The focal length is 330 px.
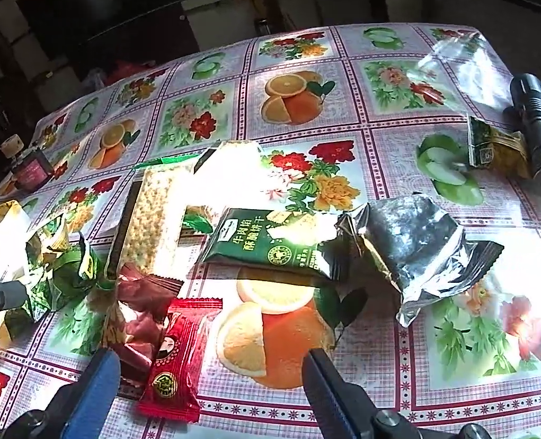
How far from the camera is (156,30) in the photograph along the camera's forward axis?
6.548 ft

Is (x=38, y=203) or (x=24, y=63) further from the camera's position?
(x=24, y=63)

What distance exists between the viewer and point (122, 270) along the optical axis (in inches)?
7.42

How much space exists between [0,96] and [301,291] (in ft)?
10.652

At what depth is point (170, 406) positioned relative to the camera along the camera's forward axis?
13.3 cm

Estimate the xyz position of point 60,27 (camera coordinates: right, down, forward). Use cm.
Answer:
(-150.2, -158.5, 182.7)

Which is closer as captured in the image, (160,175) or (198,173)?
(160,175)

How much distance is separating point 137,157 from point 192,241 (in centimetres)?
18.8

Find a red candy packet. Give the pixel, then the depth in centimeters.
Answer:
(178, 358), 14.5 centimeters

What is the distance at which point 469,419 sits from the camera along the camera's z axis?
0.108m

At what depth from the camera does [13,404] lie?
14.3cm

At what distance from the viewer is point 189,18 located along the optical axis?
196.4 centimetres

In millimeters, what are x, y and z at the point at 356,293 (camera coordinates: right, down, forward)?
(48, 39, 173)

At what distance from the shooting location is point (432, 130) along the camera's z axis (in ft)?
0.867

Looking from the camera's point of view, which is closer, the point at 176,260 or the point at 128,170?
the point at 176,260

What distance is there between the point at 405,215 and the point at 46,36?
9.420 ft

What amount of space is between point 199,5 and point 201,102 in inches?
81.73

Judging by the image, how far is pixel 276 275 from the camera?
0.627 ft
